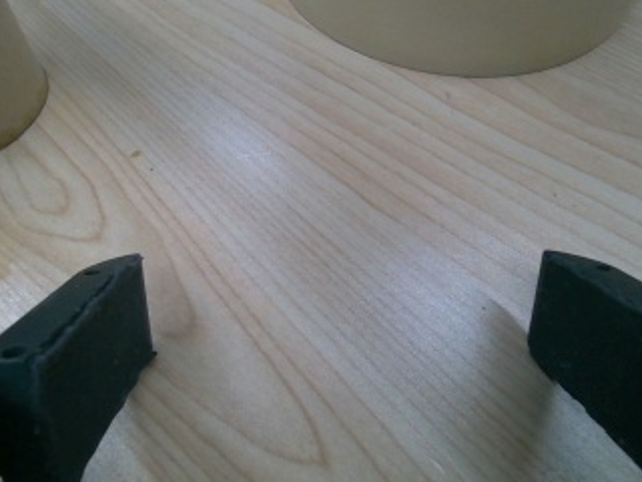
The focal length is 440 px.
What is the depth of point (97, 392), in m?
0.068
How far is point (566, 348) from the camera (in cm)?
7.8
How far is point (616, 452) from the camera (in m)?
0.088
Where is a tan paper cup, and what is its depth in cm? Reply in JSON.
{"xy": [454, 37], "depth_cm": 12.7}
